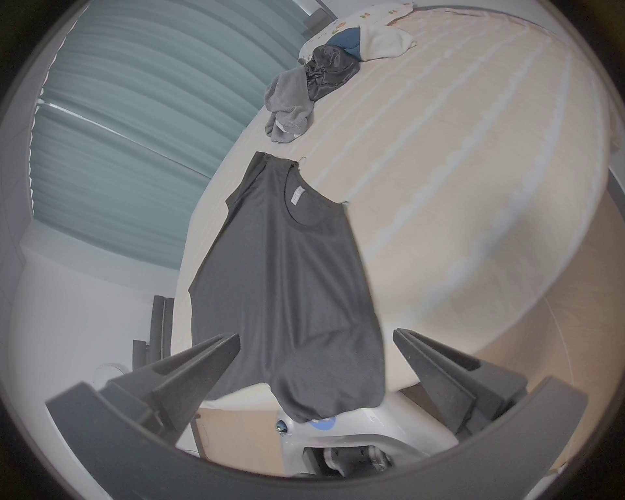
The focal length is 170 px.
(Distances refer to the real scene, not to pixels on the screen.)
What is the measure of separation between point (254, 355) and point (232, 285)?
161mm

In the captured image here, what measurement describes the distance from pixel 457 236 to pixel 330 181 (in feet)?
0.59

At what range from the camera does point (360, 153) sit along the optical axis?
21.6 cm

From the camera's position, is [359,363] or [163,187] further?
[163,187]

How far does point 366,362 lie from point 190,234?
4.177ft

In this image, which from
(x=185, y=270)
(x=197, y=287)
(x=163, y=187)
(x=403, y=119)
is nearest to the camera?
(x=403, y=119)

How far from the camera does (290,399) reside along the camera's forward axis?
0.544 feet

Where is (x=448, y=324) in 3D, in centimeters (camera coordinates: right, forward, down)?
(11.0, 10.6, 6.0)

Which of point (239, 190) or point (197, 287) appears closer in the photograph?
point (239, 190)

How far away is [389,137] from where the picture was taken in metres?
0.19

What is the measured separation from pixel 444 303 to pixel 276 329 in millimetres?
199

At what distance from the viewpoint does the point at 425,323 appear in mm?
117

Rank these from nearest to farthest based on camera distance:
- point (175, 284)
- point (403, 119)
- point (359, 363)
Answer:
point (359, 363)
point (403, 119)
point (175, 284)

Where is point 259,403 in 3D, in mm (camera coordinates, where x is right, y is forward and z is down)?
(-83, 206, 243)

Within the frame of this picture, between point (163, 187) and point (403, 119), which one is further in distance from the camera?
point (163, 187)

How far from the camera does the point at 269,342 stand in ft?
0.71

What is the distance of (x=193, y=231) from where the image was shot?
983mm

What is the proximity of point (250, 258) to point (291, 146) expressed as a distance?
27.5 cm

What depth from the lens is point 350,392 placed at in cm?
13.2

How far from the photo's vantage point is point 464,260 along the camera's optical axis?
0.358 feet

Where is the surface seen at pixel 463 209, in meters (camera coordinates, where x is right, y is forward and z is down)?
(0.136, 0.117, -0.037)

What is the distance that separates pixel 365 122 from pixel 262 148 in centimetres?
39.2

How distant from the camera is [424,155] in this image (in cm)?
15.2
